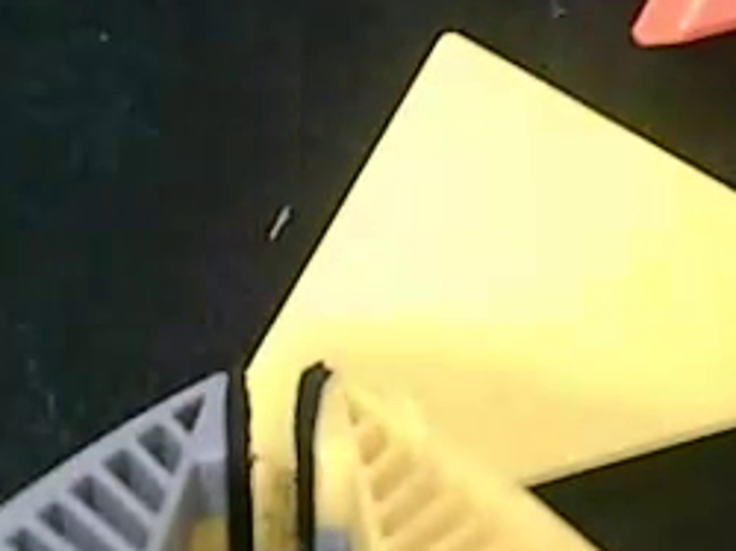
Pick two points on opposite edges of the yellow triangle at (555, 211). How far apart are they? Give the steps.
Real span ≈ 4.2 cm
Edges: (514, 66), (624, 454)
Span in the image = √((624 − 514)² + (454 − 66)²) = 403 px
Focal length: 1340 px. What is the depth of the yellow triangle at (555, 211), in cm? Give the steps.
Distance = focal length × real span / span in the image = 1340 × 4.2 / 403 = 14.0 cm
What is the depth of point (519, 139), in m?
0.141
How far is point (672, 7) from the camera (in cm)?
14.1
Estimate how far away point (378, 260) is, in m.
0.140
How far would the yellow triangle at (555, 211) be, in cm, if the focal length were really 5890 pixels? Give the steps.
Distance = focal length × real span / span in the image = 5890 × 4.2 / 403 = 61.4 cm
